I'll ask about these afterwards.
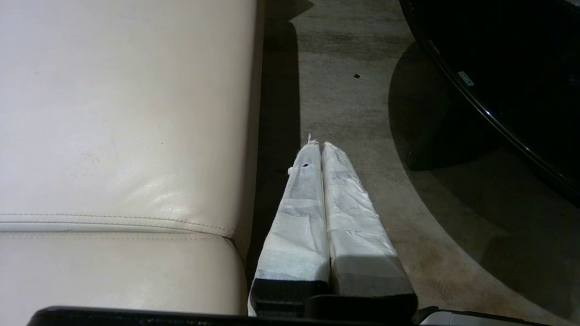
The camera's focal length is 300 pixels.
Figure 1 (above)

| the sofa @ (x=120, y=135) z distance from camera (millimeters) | 316 |
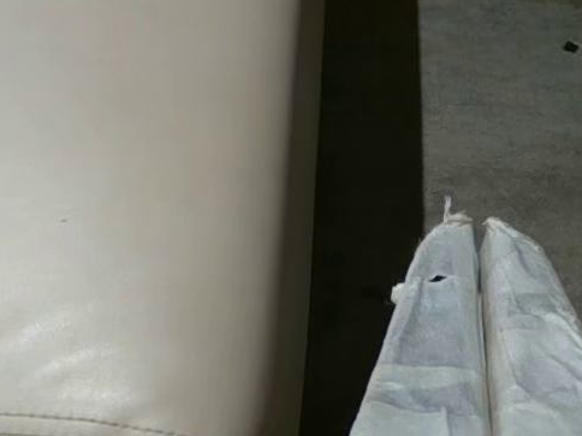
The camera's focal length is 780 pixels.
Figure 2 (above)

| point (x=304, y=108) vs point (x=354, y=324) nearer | point (x=304, y=108) |
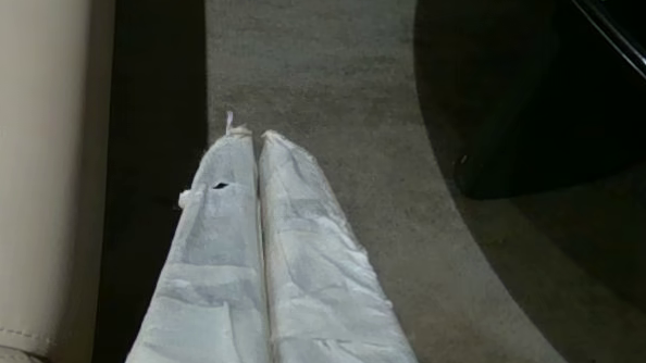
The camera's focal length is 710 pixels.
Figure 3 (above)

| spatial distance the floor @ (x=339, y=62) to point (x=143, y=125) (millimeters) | 272 |
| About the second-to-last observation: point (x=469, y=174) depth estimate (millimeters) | 857 |
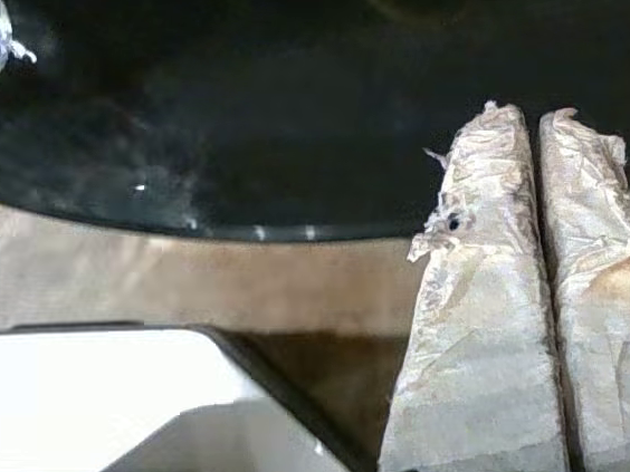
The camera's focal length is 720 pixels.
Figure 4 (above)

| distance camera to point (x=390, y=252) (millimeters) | 721 |
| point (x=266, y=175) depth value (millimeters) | 298 |
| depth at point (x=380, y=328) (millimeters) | 711 |
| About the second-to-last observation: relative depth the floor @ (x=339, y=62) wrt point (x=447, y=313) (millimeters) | 135 |
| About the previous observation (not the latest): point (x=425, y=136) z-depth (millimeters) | 901 |
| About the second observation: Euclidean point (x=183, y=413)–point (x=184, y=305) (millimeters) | 43 |
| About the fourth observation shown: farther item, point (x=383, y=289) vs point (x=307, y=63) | point (x=383, y=289) |
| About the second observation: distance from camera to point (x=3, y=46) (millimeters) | 378 |
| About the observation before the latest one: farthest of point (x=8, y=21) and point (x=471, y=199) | point (x=471, y=199) |
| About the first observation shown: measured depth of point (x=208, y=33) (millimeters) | 392 |
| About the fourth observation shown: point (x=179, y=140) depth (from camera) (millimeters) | 313 |
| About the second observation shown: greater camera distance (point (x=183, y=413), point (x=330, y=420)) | point (x=330, y=420) |
